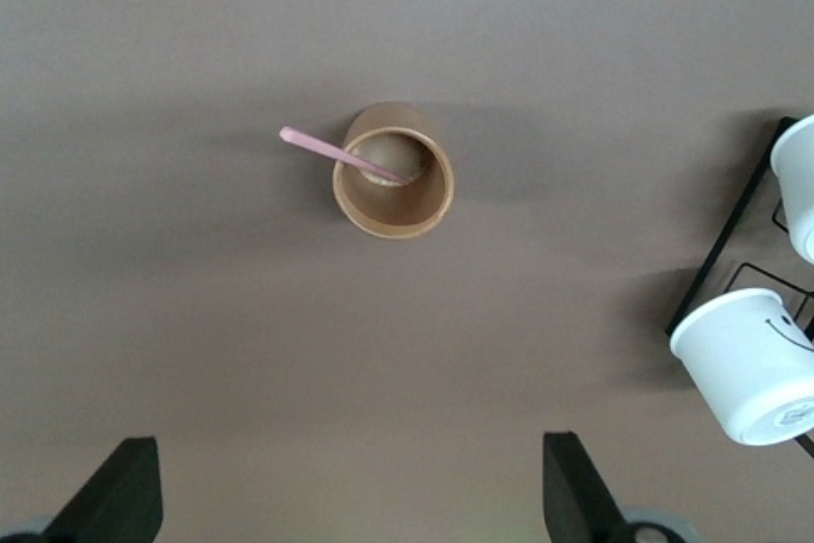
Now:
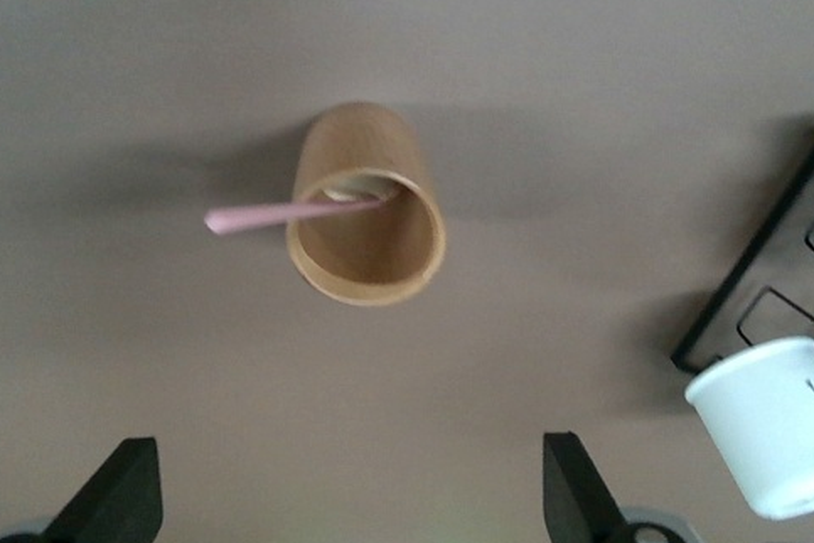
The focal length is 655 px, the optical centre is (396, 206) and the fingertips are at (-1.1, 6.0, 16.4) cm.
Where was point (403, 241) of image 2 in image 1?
[424, 197]
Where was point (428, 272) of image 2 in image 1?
[442, 211]
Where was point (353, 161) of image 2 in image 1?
[385, 124]
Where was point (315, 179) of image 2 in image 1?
[357, 136]
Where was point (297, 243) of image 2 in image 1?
[341, 187]
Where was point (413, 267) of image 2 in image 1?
[431, 211]
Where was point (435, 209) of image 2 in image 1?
[446, 159]
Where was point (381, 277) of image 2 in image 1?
[406, 221]
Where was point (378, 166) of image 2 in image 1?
[404, 126]
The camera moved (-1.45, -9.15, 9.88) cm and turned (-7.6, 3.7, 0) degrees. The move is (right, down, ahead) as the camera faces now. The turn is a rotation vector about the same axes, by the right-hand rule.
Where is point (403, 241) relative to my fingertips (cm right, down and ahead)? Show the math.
Same point in image 1: (424, 197)
Lens distortion: small
With the camera's turn undone = (424, 197) rotated by (7.6, -3.7, 0) degrees = (382, 109)
Shift in y = 109 − 241 = -132 px
Pixels from centre = 109 − 206 = -97 px
Depth = (focal length × move down − pixels from centre × move ahead) ÷ shift = (655 × (-9.15) − (-97) × 9.88) ÷ (-132) = (-5993.25 − (-958.36)) ÷ (-132) = -5034.89 ÷ (-132) = 38.1 cm
Right of the camera = (x − centre x) × depth ÷ focal length = (403 − 396) × 38.1 ÷ 655 = 0.4 cm
Down from the camera = (y − centre y) × depth ÷ focal length = (241 − 206) × 38.1 ÷ 655 = 2.0 cm
From the fingertips = (right, down, depth) − fingertips = (0.4, 2.0, 38.1) − (-1.1, 6.0, 16.4) = (1.5, -4.0, 21.7) cm
Is that point where the fingertips would close? no
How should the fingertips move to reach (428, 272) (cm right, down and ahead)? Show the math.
Same point in image 1: (442, 211)
Lens distortion: small
With the camera's turn undone = (442, 211) rotated by (7.6, -3.7, 0) degrees = (400, 124)
Shift in y = 124 − 272 = -148 px
Pixels from centre = 124 − 206 = -82 px
Depth = (focal length × move down − pixels from centre × move ahead) ÷ shift = (655 × (-9.15) − (-82) × 9.88) ÷ (-148) = (-5993.25 − (-810.16)) ÷ (-148) = -5183.09 ÷ (-148) = 35.0 cm
Right of the camera = (x − centre x) × depth ÷ focal length = (428 − 396) × 35.0 ÷ 655 = 1.7 cm
Down from the camera = (y − centre y) × depth ÷ focal length = (272 − 206) × 35.0 ÷ 655 = 3.5 cm
From the fingertips = (right, down, depth) − fingertips = (1.7, 3.5, 35.0) − (-1.1, 6.0, 16.4) = (2.8, -2.5, 18.6) cm
Is that point where the fingertips would close? no
